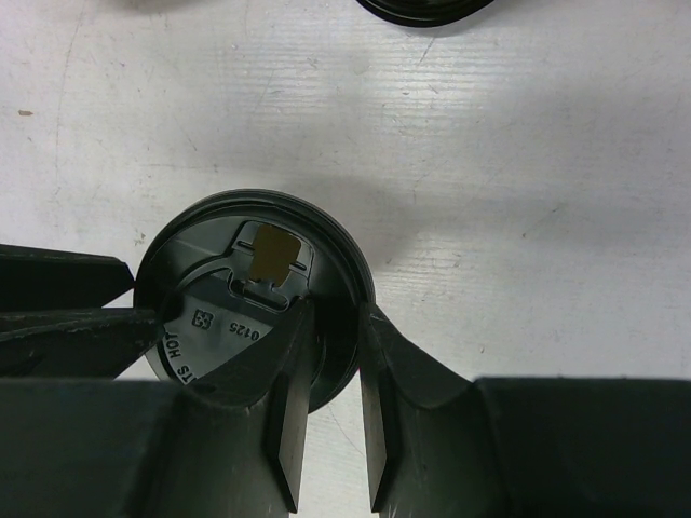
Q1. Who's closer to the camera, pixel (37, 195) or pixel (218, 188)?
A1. Pixel (218, 188), it seems.

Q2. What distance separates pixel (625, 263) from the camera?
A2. The camera is 20.1 cm from pixel (625, 263).

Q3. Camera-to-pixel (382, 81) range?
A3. Looks like 20.8 cm.

